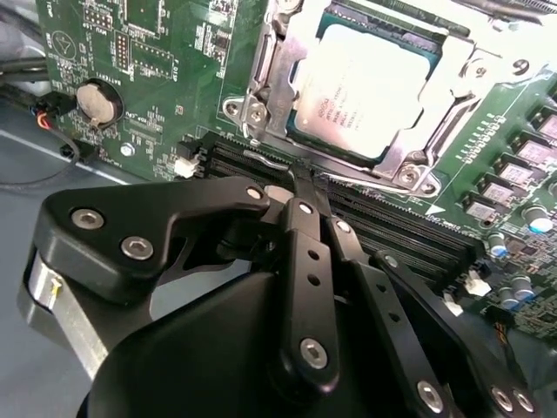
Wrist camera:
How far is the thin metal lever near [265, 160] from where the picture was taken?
Approximately 16.0 cm.
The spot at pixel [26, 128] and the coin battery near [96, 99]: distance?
Approximately 7.1 cm.
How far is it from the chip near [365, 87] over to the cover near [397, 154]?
Approximately 3.1 cm.
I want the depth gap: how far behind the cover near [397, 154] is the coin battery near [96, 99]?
Approximately 2.5 cm.
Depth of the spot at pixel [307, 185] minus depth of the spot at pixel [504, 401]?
Approximately 6.8 cm.
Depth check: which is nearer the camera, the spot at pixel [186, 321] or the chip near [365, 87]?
The spot at pixel [186, 321].
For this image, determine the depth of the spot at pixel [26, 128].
Approximately 20.1 cm.
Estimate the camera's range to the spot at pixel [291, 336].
Approximately 6.3 cm.
